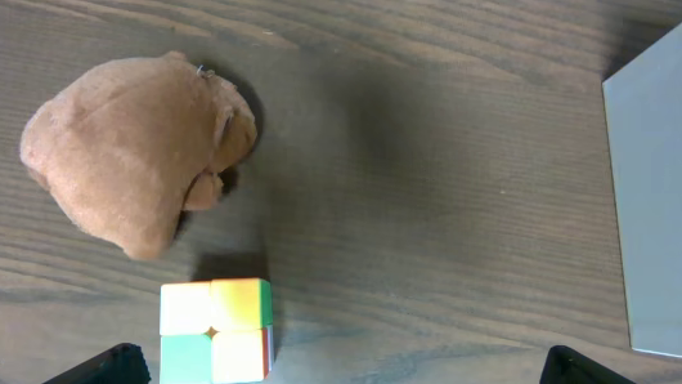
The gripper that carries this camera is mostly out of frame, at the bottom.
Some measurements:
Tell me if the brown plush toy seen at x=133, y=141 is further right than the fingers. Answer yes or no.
No
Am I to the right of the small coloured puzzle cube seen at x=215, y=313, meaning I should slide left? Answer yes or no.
Yes
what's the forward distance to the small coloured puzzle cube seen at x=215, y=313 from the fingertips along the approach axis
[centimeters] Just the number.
9.1
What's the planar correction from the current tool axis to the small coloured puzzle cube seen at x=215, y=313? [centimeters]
5.9 left and 5.8 down
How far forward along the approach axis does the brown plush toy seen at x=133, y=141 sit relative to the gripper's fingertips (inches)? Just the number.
4.4
